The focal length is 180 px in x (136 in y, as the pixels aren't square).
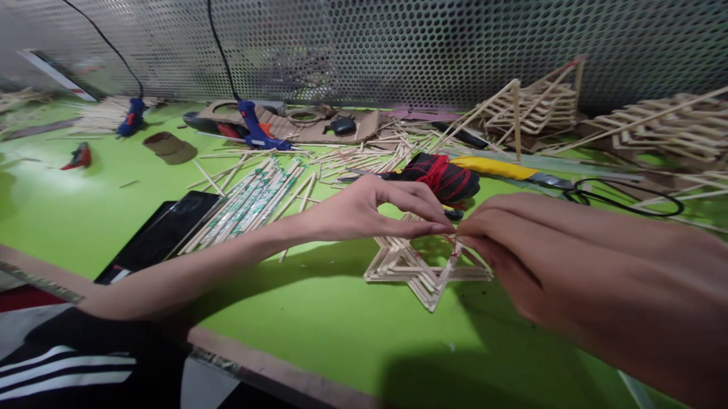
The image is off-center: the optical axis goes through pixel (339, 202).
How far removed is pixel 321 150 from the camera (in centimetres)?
37.8

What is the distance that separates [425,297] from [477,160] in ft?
0.89

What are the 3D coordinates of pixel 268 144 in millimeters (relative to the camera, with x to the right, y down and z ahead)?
(-146, -160, 368)

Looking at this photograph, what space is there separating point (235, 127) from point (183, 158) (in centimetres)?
14.7

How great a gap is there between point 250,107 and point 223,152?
14.9 centimetres

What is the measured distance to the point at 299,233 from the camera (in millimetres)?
145

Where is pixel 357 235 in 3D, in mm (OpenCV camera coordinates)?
(14, 34, 137)

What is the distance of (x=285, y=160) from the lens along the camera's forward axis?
0.36 metres

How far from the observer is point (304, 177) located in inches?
12.59

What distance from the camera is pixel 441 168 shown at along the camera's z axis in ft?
0.71

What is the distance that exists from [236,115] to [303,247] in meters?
0.37

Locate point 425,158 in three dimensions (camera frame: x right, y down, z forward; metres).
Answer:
(0.109, -0.073, 0.223)

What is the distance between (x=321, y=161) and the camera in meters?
0.35

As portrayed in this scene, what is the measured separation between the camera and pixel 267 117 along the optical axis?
401mm

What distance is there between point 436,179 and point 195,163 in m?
0.47

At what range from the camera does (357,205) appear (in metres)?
0.14

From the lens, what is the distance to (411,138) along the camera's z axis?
366mm
